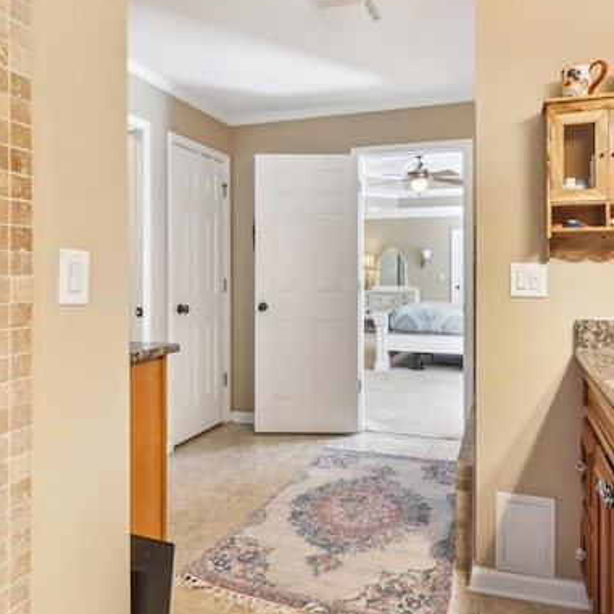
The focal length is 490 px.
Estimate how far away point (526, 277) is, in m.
1.784
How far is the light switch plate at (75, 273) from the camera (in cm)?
99.8
